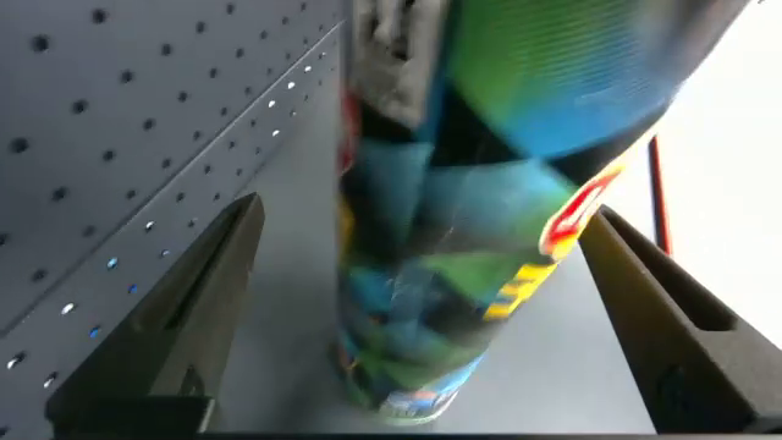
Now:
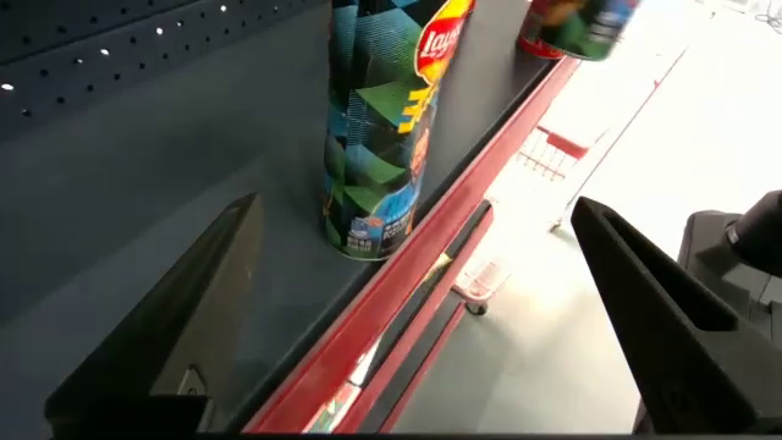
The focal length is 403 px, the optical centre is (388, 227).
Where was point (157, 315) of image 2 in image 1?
on the gripper
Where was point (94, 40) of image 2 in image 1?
[45, 307]
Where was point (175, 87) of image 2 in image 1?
hidden
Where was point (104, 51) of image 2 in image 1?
[66, 311]
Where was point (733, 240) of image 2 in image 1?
out of view
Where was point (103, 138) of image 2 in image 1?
out of view
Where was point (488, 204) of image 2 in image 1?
hidden
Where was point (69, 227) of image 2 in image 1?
out of view
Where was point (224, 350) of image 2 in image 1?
on the gripper
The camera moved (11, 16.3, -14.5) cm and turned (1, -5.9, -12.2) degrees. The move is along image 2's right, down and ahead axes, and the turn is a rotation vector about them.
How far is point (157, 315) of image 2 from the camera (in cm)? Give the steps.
In image 1: it moves with the camera, so can't triangulate
Estimated depth ≈ 8.1 cm
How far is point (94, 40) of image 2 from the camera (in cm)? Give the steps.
In image 1: (45, 307)
Lens distortion: small
With the camera's turn undone = (45, 307) rotated by (-1, 5.9, 12.2) degrees = (101, 243)
Parallax in y = 243 - 40 = 203 px
Pixels from centre = 243 - 227 = 16 px
Depth = (focal length × move down - pixels from centre × move ahead) / parallax = (403 × 16.3 - 16 × (-14.5)) / 203 = (6568.9 - (-232)) / 203 = 6800.9 / 203 = 33.5 cm
